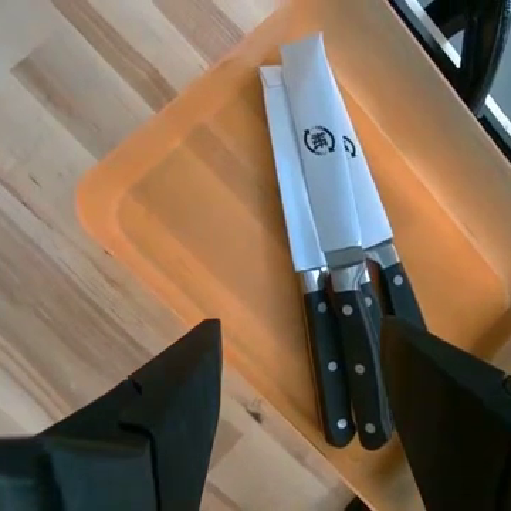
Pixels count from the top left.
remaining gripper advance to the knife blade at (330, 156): 18 cm
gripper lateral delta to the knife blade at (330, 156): 3 cm right
